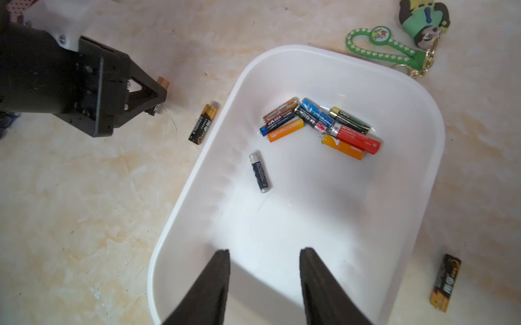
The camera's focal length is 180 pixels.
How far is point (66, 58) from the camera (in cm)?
13.6
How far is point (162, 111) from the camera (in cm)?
25.9
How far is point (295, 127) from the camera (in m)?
0.210
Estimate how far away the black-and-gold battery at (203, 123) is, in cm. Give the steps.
Physical size ≈ 4.9 cm
Opposite edges: (193, 142), (212, 106)
Size in the image = sqrt((212 - 193)^2 + (142 - 106)^2) = 41 px
Depth = focal length * physical size / size in the image = 180 * 4.9 / 41 = 21.5 cm
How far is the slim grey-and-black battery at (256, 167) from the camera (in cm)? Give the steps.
Physical size ≈ 4.5 cm
Opposite edges: (252, 153), (265, 192)
Size in the image = sqrt((265 - 252)^2 + (192 - 153)^2) = 41 px
Depth = focal length * physical size / size in the image = 180 * 4.5 / 41 = 19.8 cm
